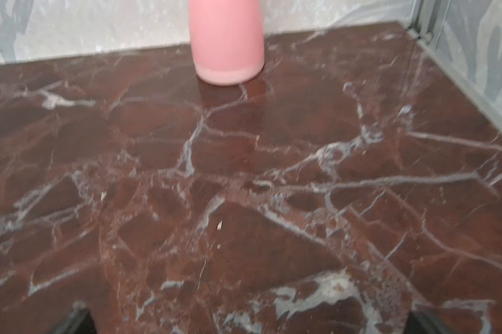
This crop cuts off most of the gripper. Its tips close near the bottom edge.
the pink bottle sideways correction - left by 2.6 centimetres
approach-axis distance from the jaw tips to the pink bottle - 28.0 centimetres
